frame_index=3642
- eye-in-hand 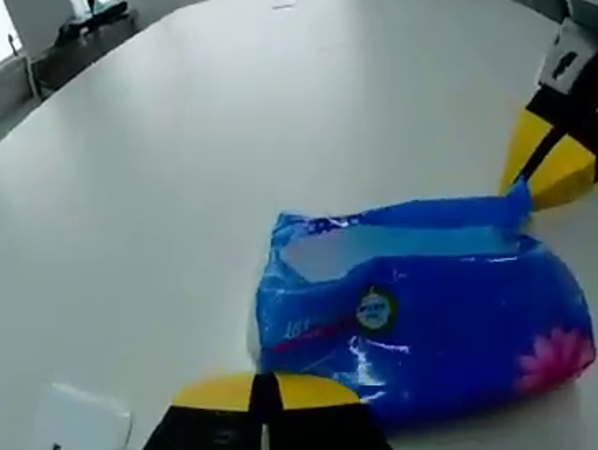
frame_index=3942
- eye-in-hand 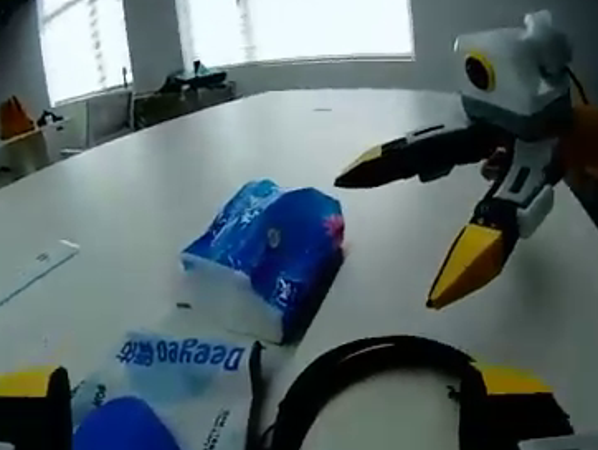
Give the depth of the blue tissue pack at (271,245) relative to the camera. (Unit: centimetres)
24.0
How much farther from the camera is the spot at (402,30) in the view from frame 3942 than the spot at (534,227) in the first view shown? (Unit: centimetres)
172.3
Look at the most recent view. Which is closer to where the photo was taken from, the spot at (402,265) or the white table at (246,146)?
spot at (402,265)
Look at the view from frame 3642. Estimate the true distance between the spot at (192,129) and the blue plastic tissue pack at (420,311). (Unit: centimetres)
29.5
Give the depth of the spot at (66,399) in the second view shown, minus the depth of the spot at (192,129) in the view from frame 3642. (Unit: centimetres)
-25.1
